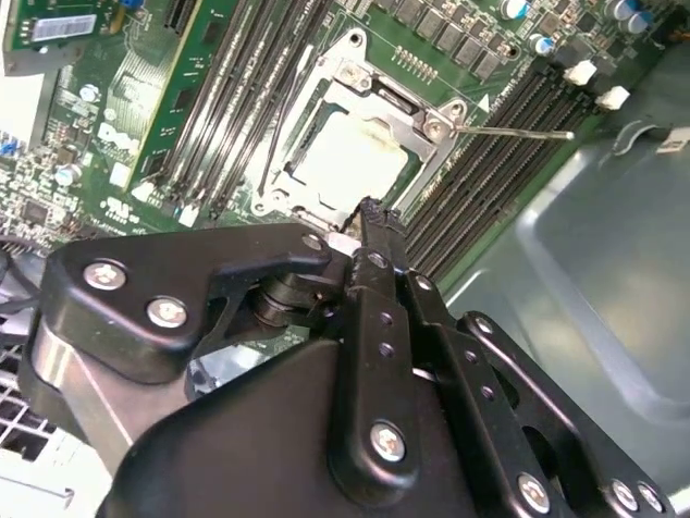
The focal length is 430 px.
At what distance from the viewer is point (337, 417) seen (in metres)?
0.067

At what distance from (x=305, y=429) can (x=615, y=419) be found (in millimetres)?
121

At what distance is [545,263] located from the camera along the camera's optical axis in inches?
7.89

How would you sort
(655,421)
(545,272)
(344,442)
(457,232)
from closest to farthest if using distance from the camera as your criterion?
(344,442) → (655,421) → (545,272) → (457,232)

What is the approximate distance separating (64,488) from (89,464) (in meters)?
0.034

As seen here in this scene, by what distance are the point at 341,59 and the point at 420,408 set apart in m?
0.157

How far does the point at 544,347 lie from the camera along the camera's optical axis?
177mm

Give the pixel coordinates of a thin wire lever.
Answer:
[518,132]

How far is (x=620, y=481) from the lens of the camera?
8.2cm

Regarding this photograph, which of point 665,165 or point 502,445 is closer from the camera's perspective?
point 502,445

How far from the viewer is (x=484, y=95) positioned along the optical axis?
0.197 m

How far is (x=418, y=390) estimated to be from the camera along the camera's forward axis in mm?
88

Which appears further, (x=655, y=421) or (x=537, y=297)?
(x=537, y=297)

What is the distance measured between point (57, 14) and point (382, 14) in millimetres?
119

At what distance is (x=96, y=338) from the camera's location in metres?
0.064

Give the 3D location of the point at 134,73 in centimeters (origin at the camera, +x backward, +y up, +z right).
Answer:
(-19.1, 8.4, -9.5)

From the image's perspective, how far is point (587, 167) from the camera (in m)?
0.207

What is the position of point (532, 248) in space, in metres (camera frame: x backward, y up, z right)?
(-0.213, 0.005, 0.092)
